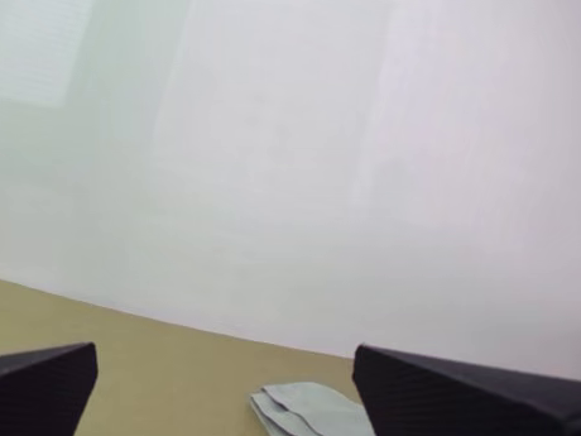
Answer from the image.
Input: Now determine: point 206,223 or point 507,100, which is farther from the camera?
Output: point 507,100
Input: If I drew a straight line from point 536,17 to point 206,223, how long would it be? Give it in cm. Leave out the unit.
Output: 70.3
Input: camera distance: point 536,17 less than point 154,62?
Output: no
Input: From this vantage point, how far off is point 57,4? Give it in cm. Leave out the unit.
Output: 46.9
